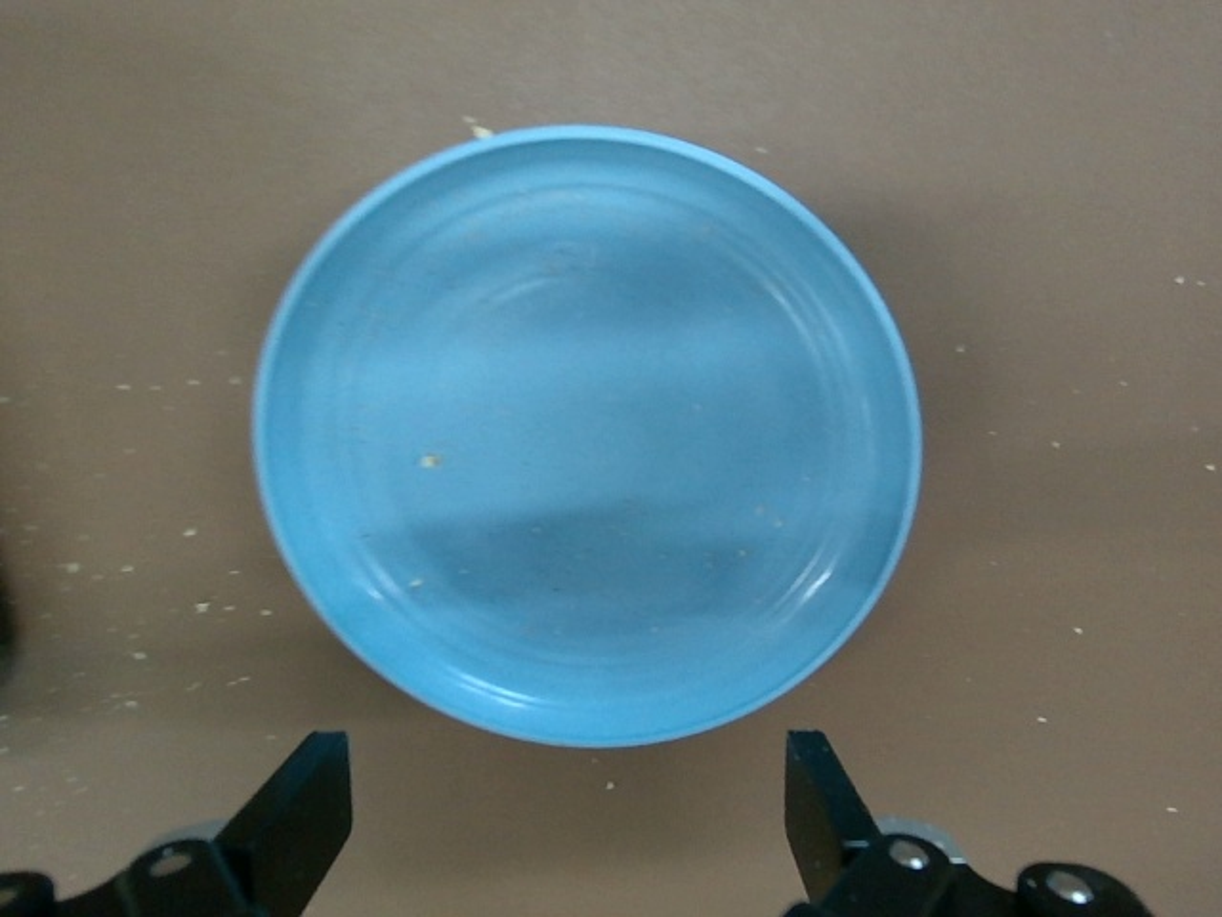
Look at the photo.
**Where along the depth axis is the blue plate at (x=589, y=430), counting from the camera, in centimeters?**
Around 23.8cm

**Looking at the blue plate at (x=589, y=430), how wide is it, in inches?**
Around 7.7in

